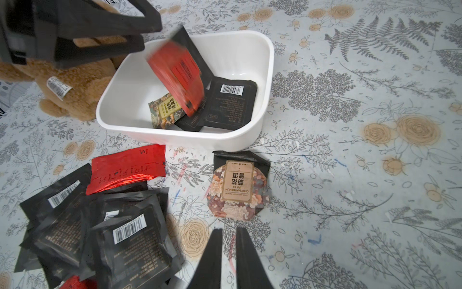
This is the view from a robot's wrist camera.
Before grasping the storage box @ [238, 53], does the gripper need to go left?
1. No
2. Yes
1. No

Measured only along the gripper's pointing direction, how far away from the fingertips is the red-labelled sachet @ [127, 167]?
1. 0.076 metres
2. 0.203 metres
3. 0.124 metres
3. 0.124 metres

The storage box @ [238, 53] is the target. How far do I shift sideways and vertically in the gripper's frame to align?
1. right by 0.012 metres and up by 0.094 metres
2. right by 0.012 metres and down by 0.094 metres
1. right by 0.012 metres and up by 0.094 metres

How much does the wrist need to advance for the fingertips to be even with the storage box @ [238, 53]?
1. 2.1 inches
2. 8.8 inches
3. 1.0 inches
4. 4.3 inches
2. 8.8 inches

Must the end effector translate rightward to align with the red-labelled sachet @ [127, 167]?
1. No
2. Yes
1. No

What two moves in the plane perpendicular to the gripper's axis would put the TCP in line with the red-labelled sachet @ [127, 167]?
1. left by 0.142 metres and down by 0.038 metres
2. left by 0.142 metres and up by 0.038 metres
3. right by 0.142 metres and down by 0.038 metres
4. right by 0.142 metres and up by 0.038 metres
1. left by 0.142 metres and down by 0.038 metres

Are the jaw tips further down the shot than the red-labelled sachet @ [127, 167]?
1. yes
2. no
1. yes

